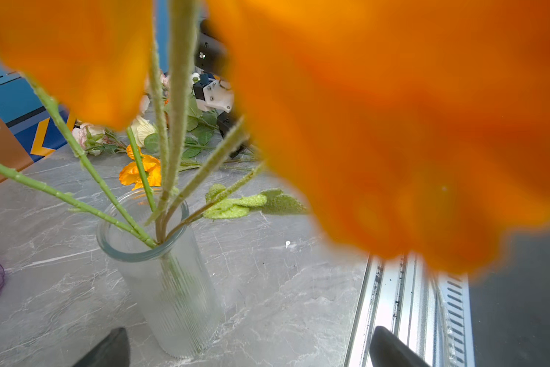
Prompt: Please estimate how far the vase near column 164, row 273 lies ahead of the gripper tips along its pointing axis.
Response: around 8.5 cm

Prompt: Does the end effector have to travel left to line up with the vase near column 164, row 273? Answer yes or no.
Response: yes

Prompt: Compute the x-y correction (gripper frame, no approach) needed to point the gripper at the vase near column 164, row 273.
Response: left: 6.4 cm, down: 4.5 cm

